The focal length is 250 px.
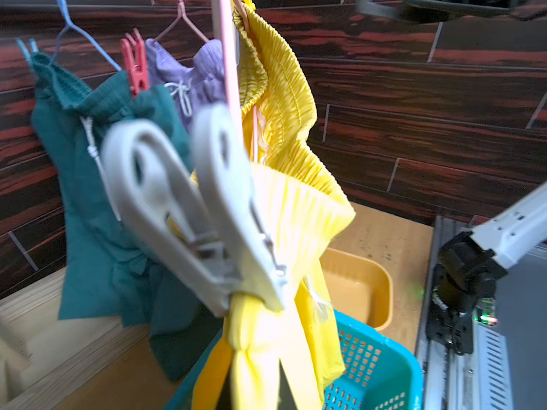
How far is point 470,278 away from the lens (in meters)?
0.447

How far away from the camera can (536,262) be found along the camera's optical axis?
25.55 inches

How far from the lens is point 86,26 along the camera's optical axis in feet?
1.531

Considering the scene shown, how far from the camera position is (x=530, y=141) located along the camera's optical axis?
60.2 cm

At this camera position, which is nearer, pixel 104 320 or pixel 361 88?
pixel 104 320

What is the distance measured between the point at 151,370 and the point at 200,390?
448mm

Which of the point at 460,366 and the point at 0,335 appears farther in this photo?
the point at 460,366

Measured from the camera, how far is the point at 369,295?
0.545 meters

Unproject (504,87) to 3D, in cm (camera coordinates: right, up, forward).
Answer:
(48.4, 23.3, 58.3)

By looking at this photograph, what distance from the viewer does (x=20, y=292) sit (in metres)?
0.450

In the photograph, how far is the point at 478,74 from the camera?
23.26 inches

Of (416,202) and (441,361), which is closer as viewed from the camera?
(441,361)

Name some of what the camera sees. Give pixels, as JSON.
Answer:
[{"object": "grey clothespin", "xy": [193, 217]}]

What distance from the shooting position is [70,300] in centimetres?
45.9

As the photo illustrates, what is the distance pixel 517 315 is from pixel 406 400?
38.7cm

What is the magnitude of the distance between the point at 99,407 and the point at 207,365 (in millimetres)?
456

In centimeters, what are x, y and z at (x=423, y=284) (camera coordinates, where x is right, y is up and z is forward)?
(32.8, -16.6, 58.3)

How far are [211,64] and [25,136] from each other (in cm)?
37.8
